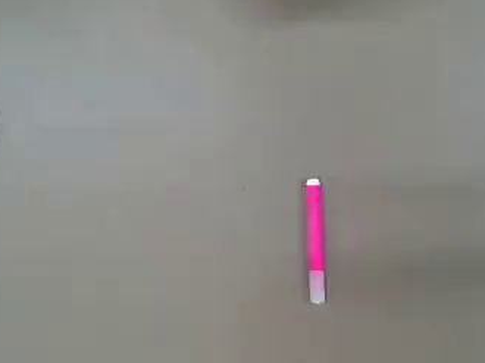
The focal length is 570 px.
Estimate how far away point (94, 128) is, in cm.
60.3
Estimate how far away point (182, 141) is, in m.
0.603
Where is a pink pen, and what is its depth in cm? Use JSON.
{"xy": [315, 238], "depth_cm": 60.5}
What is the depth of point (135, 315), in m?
0.628
